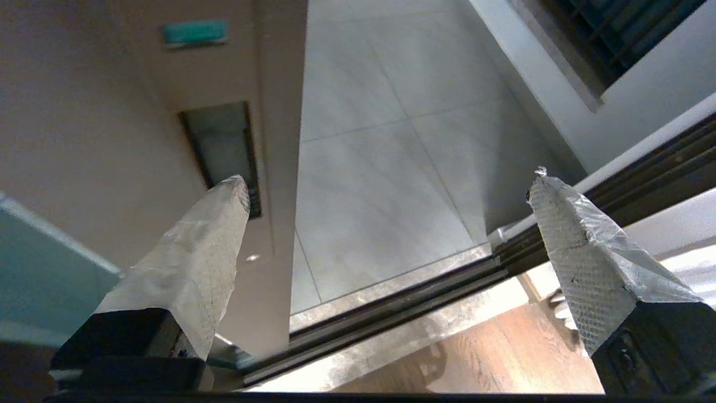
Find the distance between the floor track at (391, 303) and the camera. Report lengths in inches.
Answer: 48.5 inches
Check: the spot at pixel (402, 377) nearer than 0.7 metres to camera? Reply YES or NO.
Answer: NO
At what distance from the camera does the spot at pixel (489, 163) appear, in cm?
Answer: 154.3 centimetres
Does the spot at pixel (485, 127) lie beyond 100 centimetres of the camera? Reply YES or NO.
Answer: YES
